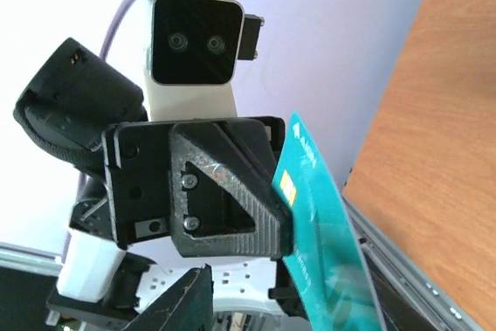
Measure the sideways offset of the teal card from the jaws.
For the teal card: 1.4 cm right.

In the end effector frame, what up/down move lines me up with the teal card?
Should be 0.4 cm up.

